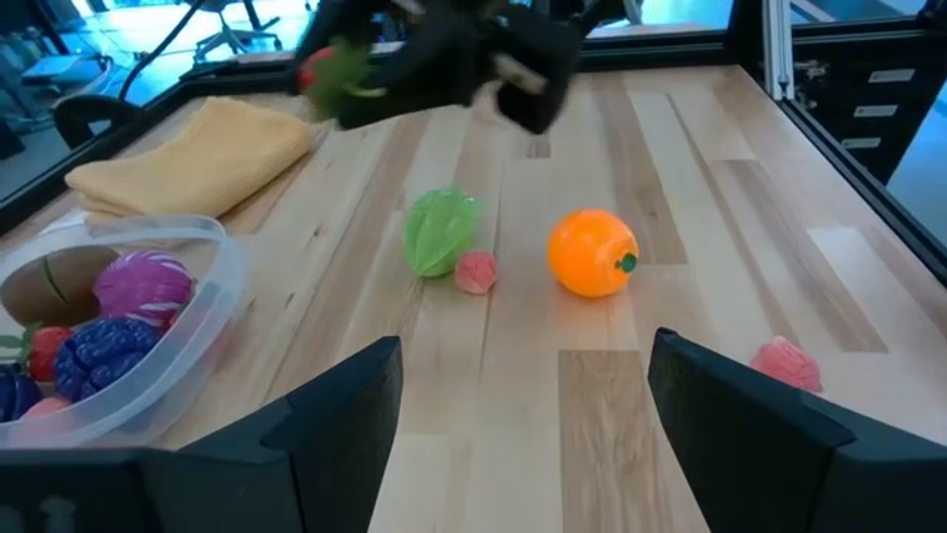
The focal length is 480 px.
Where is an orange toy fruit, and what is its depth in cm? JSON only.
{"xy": [594, 245], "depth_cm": 28.7}
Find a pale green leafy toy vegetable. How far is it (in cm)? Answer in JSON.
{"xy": [446, 209], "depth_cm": 33.8}
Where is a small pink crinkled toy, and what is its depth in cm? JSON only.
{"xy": [780, 360], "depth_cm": 23.8}
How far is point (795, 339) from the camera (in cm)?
27.6
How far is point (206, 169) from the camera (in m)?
0.445
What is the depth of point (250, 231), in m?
0.409
